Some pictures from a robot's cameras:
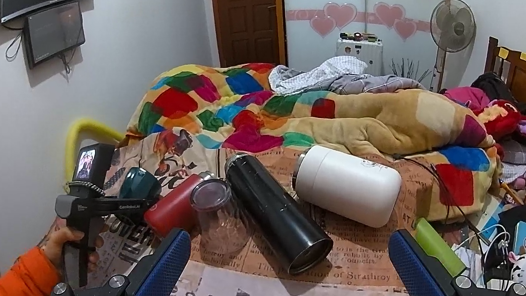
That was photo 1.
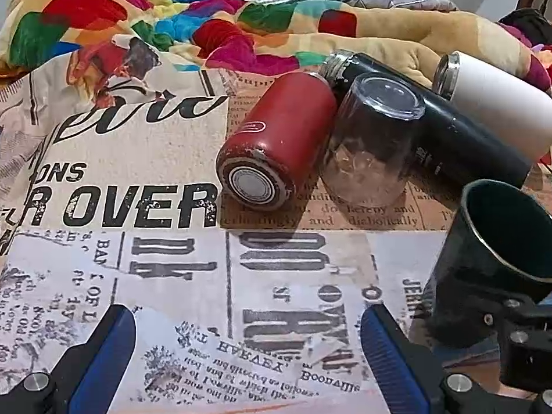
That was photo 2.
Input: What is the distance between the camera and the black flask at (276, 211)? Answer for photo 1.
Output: 10.9 in
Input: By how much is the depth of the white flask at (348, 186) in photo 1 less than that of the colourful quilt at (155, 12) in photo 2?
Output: 17.7 in
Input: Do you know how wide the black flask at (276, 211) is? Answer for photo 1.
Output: 2.2 in
